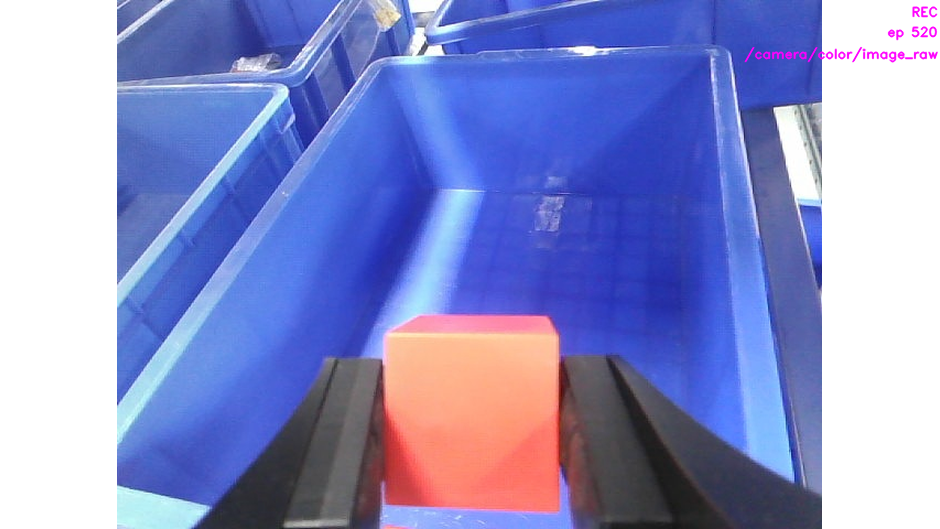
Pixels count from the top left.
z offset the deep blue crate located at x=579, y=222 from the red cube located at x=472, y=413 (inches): 19.5
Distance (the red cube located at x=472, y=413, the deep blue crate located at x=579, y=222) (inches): 20.2
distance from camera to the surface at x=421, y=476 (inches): 4.6
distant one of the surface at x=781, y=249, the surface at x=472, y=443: surface at x=781, y=249
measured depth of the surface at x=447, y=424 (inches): 4.5
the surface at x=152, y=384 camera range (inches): 12.8
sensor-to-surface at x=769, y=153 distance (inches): 24.9
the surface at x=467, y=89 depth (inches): 22.8
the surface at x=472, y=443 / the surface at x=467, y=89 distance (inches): 20.1
